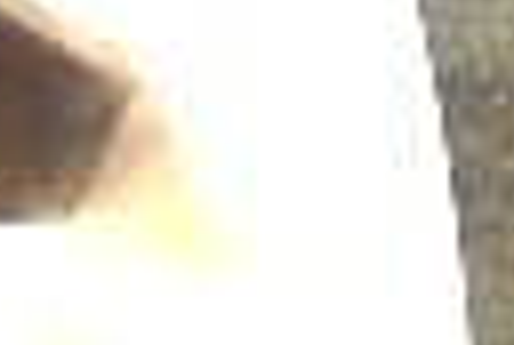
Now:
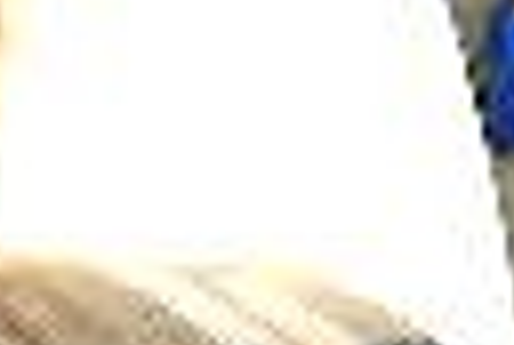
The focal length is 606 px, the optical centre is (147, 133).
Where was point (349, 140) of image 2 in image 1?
out of view
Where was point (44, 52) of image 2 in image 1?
out of view
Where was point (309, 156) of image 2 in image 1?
out of view
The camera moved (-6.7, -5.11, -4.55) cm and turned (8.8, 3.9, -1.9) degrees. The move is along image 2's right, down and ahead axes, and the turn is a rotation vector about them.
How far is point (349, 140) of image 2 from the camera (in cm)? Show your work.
Same point in image 1: out of view, so can't triangulate
Depth by eye ≈ 20.9 cm
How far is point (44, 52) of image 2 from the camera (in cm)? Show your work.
Same point in image 1: out of view, so can't triangulate
Depth by eye ≈ 26.4 cm
